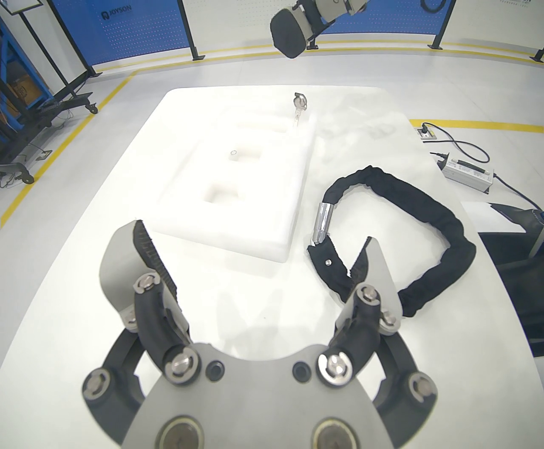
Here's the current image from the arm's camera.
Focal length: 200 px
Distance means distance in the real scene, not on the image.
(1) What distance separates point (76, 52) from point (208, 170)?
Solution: 390.4cm
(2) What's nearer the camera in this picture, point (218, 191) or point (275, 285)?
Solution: Point (275, 285)
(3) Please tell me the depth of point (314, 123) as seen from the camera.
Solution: 37.3cm
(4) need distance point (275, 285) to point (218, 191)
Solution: 15.5cm
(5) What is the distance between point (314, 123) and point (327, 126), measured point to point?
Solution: 7.3cm
